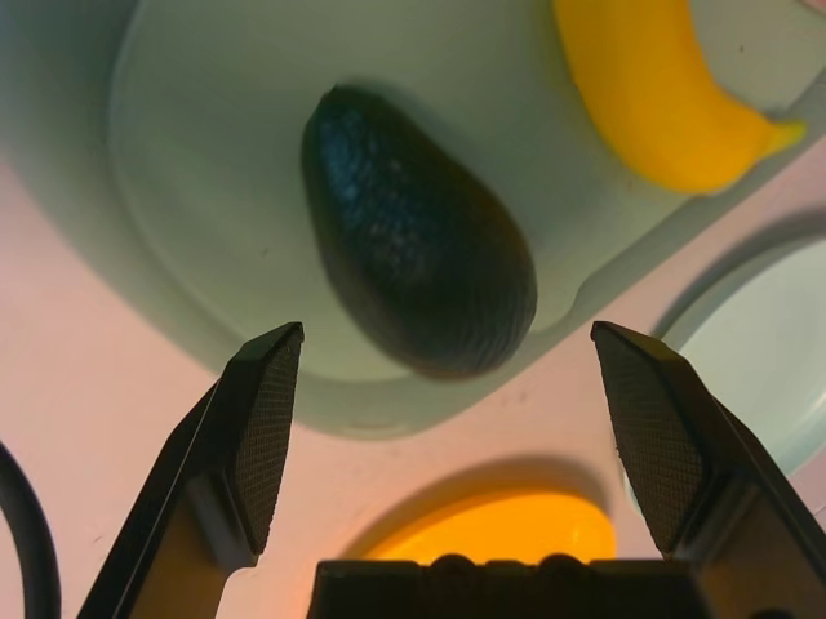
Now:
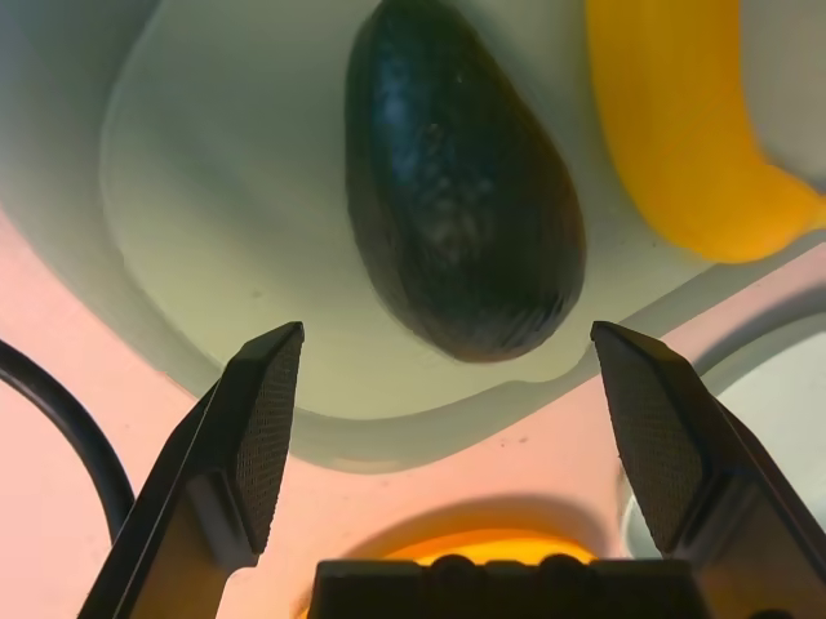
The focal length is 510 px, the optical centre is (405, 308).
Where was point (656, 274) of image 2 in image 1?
[632, 218]
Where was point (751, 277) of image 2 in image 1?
[717, 218]
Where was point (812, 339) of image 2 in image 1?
[776, 274]
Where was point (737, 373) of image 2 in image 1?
[714, 310]
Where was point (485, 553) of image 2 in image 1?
[498, 513]
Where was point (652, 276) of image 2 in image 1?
[629, 220]
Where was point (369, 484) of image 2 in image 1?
[379, 453]
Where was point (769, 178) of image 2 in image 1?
[725, 111]
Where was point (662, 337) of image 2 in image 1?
[643, 281]
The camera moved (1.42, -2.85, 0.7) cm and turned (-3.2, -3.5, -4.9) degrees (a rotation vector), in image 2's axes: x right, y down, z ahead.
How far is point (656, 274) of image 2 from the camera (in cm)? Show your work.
Same point in image 1: (632, 218)
Lens distortion: small
Without the rotation = (632, 218) rotated by (3.2, 3.5, 4.9) degrees = (682, 207)
Disparity in y = 207 − 274 = -67 px
Pixels from centre = 207 − 308 = -101 px
Depth = (focal length × move down − pixels from centre × move ahead) / disparity = (510 × (-2.85) − (-101) × 0.7) / (-67) = (-1453.5 − (-70.7)) / (-67) = -1382.8 / (-67) = 20.6 cm
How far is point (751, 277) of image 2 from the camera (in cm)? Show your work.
Same point in image 1: (717, 218)
Lens distortion: small
Without the rotation = (717, 218) rotated by (3.2, 3.5, 4.9) degrees = (773, 214)
Disparity in y = 214 − 277 = -63 px
Pixels from centre = 214 − 308 = -94 px
Depth = (focal length × move down − pixels from centre × move ahead) / disparity = (510 × (-2.85) − (-94) × 0.7) / (-63) = (-1453.5 − (-65.8)) / (-63) = -1387.7 / (-63) = 22.0 cm
